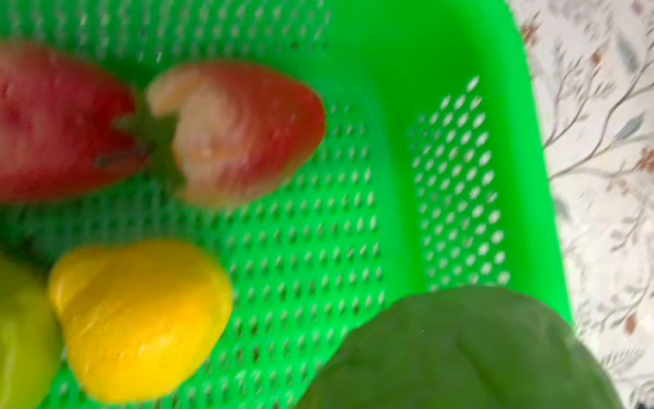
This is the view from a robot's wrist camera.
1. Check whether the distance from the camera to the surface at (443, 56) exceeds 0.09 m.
Yes.
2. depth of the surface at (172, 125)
Measured from the camera, the surface at (172, 125) is 0.216 m away.
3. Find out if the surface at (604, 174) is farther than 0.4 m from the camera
No.
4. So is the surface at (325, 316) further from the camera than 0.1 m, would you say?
Yes.
